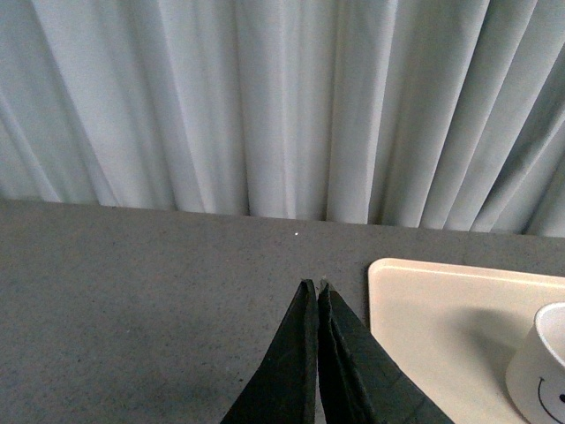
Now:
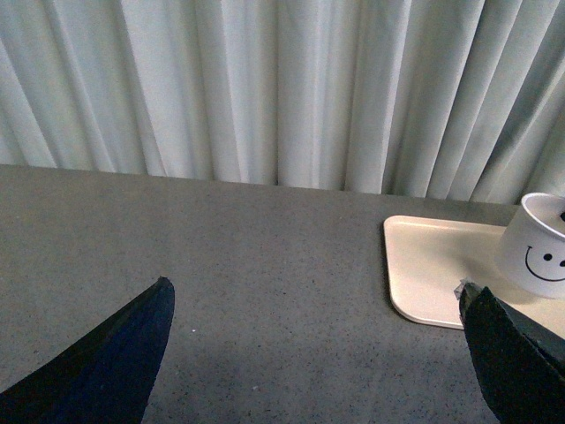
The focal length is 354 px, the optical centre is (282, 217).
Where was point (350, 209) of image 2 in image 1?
[330, 247]
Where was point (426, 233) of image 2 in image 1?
[421, 280]
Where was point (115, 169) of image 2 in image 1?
[61, 198]
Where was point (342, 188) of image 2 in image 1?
[322, 217]
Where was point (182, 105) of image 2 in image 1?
[130, 124]
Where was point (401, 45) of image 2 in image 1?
[386, 52]
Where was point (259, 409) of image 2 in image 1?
out of view
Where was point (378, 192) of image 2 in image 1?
[364, 221]
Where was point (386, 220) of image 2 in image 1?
[371, 265]
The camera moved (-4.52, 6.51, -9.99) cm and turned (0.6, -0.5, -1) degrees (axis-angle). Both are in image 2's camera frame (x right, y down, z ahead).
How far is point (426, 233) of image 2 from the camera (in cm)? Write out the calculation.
Same point in image 1: (421, 280)
Lens distortion: small
With the camera's turn undone = (421, 280) rotated by (-0.6, 0.5, 1) degrees = (424, 287)
Parallax in y = 287 - 233 = 54 px
Pixels from centre = 287 - 217 = 70 px
Depth = (focal length × move down - pixels from centre × move ahead) / parallax = (354 × 6.51 - 70 × (-9.99)) / 54 = (2304.54 - (-699.3)) / 54 = 3003.84 / 54 = 55.6 cm
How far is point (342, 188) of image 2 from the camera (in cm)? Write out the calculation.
Same point in image 1: (322, 217)
Lens distortion: small
With the camera's turn undone = (322, 217) rotated by (-0.6, 0.5, 1) degrees = (325, 221)
Parallax in y = 221 - 188 = 33 px
Pixels from centre = 221 - 217 = 4 px
Depth = (focal length × move down - pixels from centre × move ahead) / parallax = (354 × 6.51 - 4 × (-9.99)) / 33 = (2304.54 - (-39.96)) / 33 = 2344.5 / 33 = 71.0 cm
